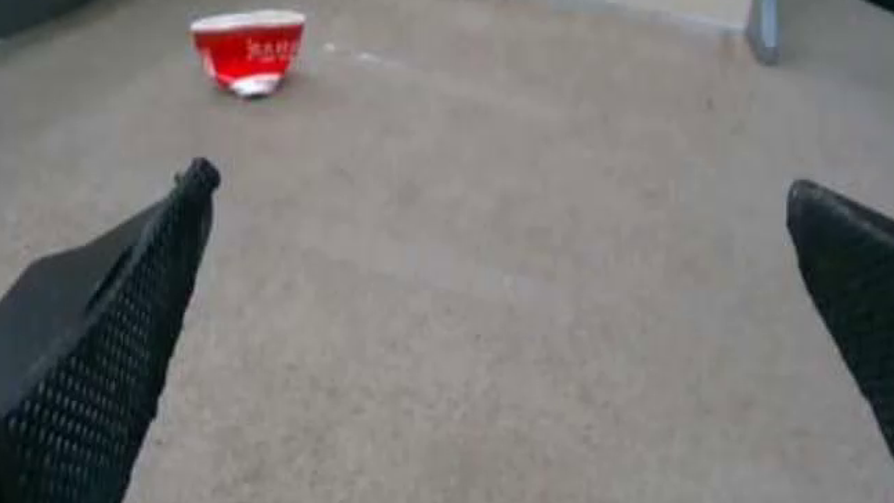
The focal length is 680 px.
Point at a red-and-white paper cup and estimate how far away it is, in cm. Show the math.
Location: (245, 49)
Edge pixels: (201, 58), (298, 50)
Span in pixels = √((298 − 201)² + (58 − 50)²) = 97 px
Real span ≈ 13.4 cm
Depth = focal length × real span / span in pixels = 680 × 13.4 / 97 = 93.9 cm
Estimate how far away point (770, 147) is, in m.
0.980
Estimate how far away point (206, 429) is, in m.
0.529
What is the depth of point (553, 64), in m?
1.143
